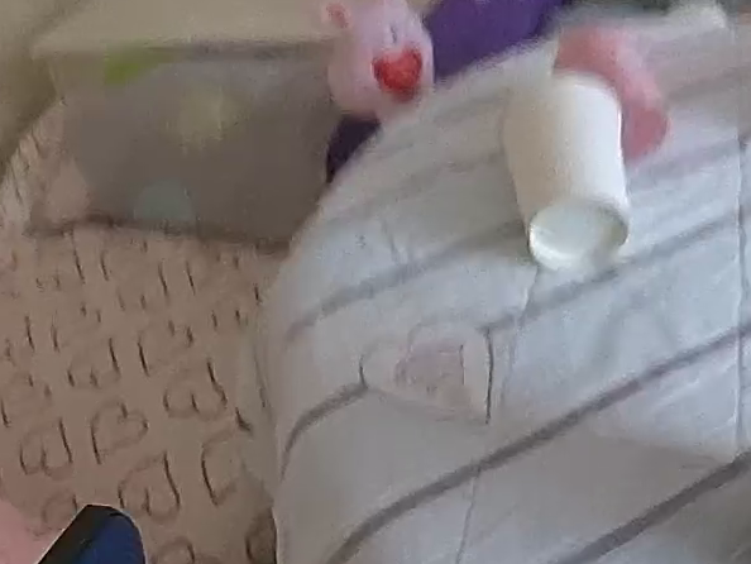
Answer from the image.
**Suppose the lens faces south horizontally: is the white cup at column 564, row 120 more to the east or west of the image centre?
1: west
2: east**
1

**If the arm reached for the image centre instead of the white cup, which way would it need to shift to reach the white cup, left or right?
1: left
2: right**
2

